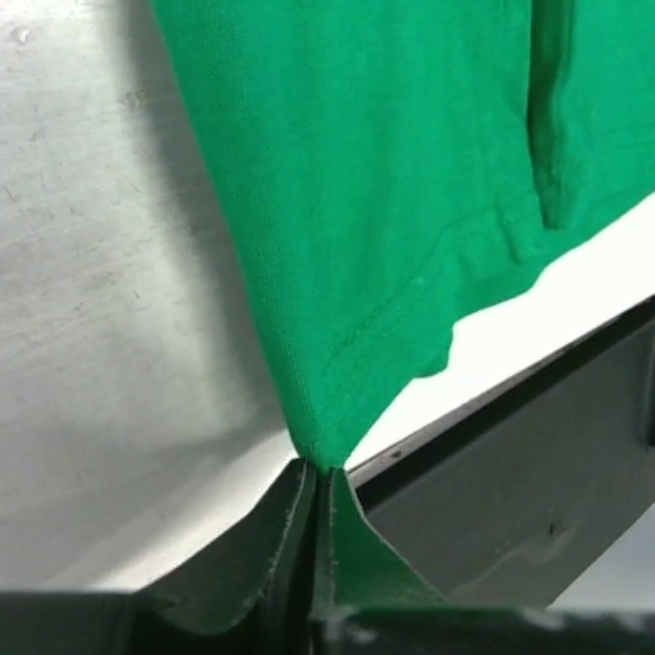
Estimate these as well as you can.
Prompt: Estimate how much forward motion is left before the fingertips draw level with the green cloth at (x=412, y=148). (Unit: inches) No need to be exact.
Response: 3in.

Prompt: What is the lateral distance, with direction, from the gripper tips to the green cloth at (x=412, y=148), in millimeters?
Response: 22mm to the right.

